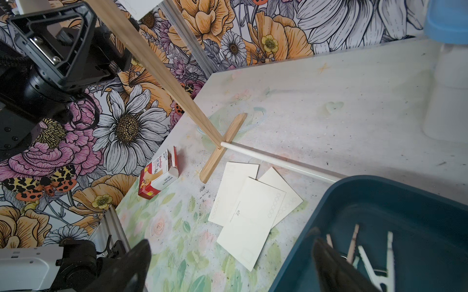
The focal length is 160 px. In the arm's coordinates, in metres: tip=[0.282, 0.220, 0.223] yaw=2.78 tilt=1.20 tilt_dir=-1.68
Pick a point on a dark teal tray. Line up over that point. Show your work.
Dark teal tray: at (363, 205)
Where the gripper would land: (306, 272)
Offset right in the picture: about 0.099 m
Offset up in the picture: about 0.075 m
Picture right, in the arm's axes = (cos(yaw), sin(yaw)) = (cos(2.78), sin(2.78)) = (-0.935, 0.354)
Picture up, in the arm's axes = (-sin(yaw), cos(yaw)) = (-0.354, -0.935)
Move = offset right * picture right + offset up * picture up = 0.099 * (-0.935, 0.354) + 0.075 * (-0.354, -0.935) = (-0.119, -0.035) m
New position = tip + move = (0.282, 0.220) + (-0.119, -0.035) = (0.163, 0.185) m
Distance to move = sqrt((-0.119)^2 + (-0.035)^2) = 0.124 m
Lined up to begin with (within 0.02 m)? 0.124 >= 0.02, so no
